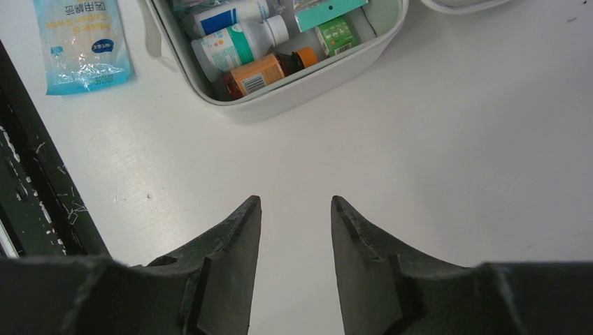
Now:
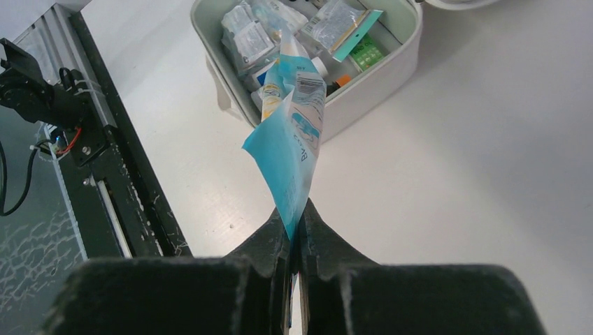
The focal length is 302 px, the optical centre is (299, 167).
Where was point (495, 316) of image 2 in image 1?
on the gripper
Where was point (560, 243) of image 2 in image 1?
[459, 245]
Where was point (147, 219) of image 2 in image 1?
[25, 174]
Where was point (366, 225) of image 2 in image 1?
[302, 212]
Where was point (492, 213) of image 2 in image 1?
[415, 214]
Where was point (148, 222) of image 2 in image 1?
[28, 179]
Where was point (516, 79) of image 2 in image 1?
[461, 92]
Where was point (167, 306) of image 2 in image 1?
on the gripper
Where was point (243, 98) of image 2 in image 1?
[182, 49]
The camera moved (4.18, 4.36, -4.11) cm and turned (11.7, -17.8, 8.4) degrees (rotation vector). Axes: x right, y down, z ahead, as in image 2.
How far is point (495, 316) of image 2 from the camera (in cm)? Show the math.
In image 1: it moves with the camera, so can't triangulate
Estimated depth ≈ 3.1 cm
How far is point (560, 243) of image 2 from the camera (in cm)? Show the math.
In image 1: (459, 245)
Lens distortion: small
With the camera's turn undone = (459, 245) rotated by (-11.7, 17.8, -8.4) degrees = (652, 307)
Disparity in x = 652 − 560 = 92 px
Pixels from centre = 652 − 299 = 353 px
Depth = (focal length × move right − pixels from centre × move ahead) ÷ disparity = (302 × 4.18 − 353 × (-4.11)) ÷ 92 = (1262.36 − (-1450.83)) ÷ 92 = 2713.19 ÷ 92 = 29.5 cm
